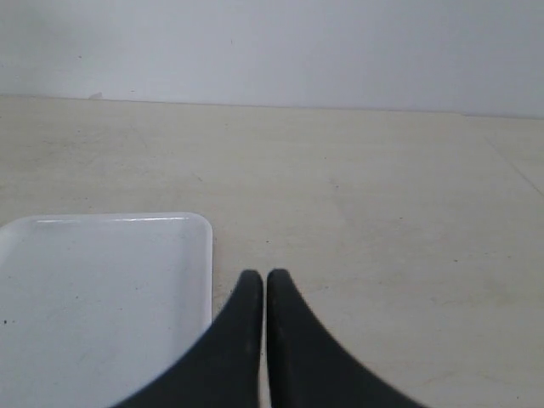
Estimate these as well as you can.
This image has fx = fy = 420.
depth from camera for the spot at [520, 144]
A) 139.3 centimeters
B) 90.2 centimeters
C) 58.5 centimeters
C

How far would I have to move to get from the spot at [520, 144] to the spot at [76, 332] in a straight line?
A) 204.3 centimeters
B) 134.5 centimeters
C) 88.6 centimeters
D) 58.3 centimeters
D

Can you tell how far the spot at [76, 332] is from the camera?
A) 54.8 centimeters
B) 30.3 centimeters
B

